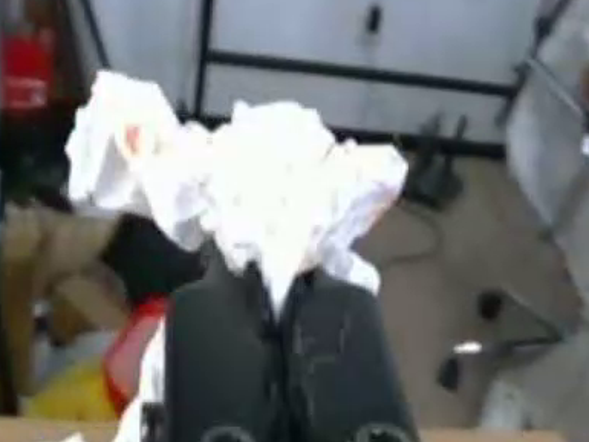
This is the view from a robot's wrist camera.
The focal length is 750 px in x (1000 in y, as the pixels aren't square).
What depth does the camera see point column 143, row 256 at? 196 centimetres
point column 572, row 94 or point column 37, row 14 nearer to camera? point column 572, row 94
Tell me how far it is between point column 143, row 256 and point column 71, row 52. 91 centimetres
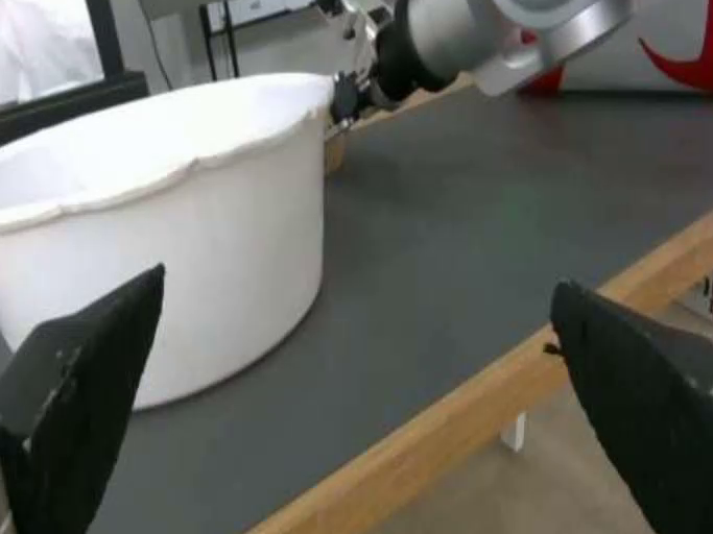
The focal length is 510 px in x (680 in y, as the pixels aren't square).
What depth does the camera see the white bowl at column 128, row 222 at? 20 centimetres
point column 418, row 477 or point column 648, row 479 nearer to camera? point column 648, row 479
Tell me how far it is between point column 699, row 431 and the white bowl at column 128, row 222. 19 centimetres
